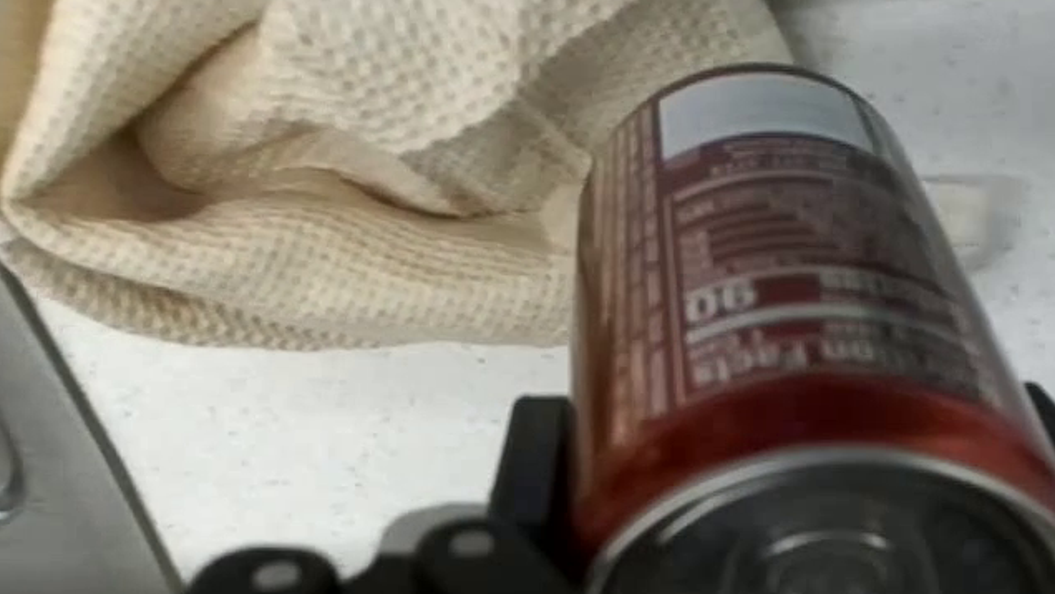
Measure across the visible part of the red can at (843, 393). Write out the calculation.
Physical size ≈ 5.0 cm
Endpoints: (577, 417), (1015, 379)
Size in pixels = √((1015 − 577)² + (417 − 379)²) = 440 px
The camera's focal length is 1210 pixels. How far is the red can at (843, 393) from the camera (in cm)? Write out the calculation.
Depth = focal length × physical size ÷ size in pixels = 1210 × 5.0 ÷ 440 = 13.8 cm
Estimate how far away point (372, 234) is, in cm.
32.9
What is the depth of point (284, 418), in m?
0.438
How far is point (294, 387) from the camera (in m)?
0.428
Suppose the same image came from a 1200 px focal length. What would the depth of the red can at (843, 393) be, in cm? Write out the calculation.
Depth = focal length × physical size ÷ size in pixels = 1200 × 5.0 ÷ 440 = 13.6 cm
